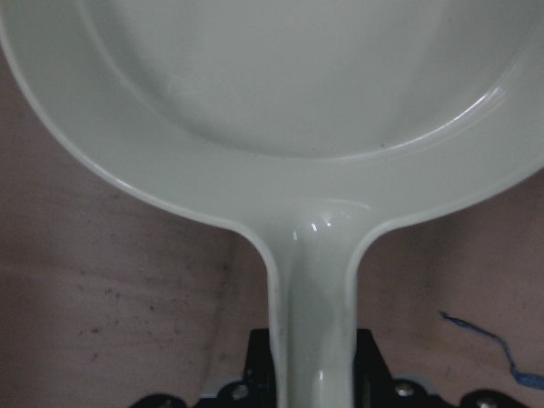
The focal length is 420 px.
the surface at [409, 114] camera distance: 18.1 centimeters
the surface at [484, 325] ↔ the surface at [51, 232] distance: 27.5 centimeters
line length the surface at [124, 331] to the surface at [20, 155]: 12.6 centimeters
